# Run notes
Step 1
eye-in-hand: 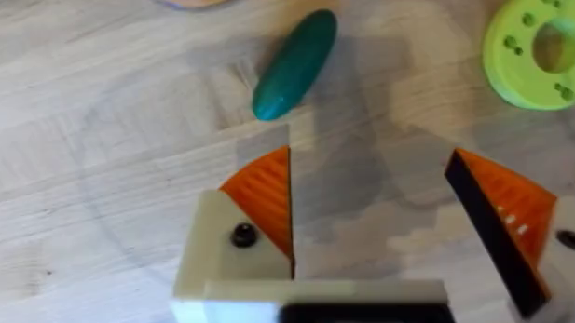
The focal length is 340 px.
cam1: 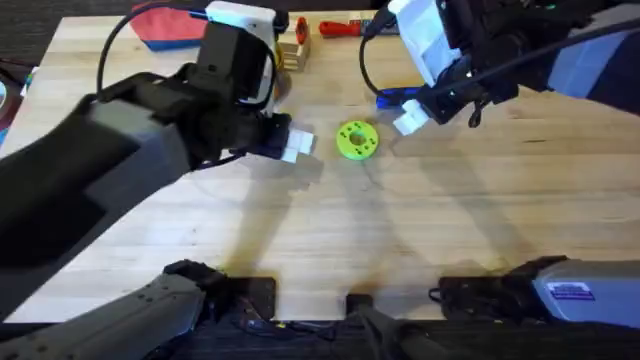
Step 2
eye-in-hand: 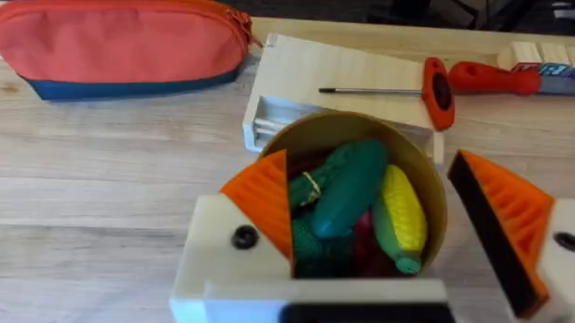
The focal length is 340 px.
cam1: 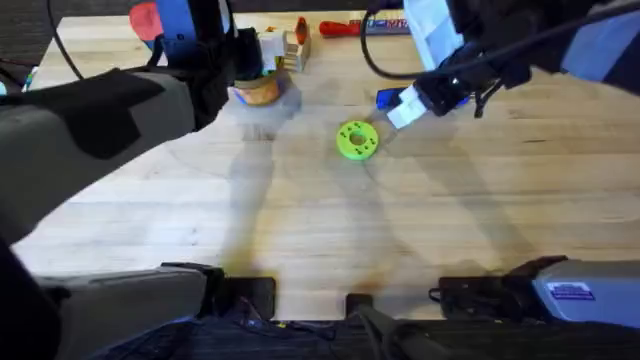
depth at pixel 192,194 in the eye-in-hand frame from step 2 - 346 mm
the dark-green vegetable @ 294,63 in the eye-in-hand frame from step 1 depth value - 244 mm
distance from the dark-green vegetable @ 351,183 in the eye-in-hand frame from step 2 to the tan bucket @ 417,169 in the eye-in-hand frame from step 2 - 59 mm
